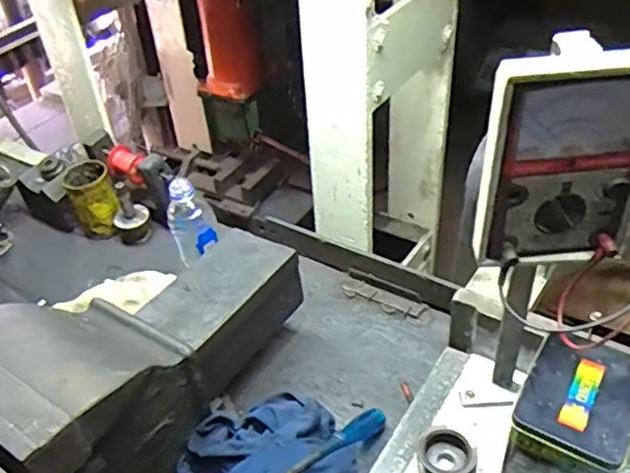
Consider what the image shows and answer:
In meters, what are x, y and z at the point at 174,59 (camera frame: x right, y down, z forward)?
(-0.348, -0.438, 1.493)

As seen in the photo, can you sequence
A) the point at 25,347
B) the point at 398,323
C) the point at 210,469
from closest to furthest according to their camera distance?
1. the point at 25,347
2. the point at 210,469
3. the point at 398,323

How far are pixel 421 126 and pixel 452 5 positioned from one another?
236 mm

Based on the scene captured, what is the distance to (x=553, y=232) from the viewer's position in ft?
1.708

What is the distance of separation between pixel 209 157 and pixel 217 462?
34.91 inches

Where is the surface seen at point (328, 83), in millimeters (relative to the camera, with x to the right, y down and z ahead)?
(19, -222, 888)

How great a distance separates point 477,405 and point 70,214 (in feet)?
2.418

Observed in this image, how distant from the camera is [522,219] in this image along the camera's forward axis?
0.507 metres

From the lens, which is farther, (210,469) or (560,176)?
(210,469)

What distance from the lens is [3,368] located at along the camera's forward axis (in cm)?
48.8

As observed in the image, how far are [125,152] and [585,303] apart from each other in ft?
3.168

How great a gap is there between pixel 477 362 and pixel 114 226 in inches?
24.58

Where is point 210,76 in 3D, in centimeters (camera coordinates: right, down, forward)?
(-20.6, -31.6, 119.3)

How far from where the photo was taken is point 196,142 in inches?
63.65

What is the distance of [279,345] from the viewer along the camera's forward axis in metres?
0.837

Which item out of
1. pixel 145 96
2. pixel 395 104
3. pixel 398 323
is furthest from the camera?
pixel 145 96

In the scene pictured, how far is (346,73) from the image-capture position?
0.863m

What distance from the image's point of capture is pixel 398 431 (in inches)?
27.14

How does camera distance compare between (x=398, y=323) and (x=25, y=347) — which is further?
(x=398, y=323)

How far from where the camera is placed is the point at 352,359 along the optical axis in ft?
2.673

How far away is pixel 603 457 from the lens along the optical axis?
0.518m

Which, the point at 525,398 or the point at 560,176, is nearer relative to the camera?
the point at 560,176

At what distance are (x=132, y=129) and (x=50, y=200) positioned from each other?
4.892 feet
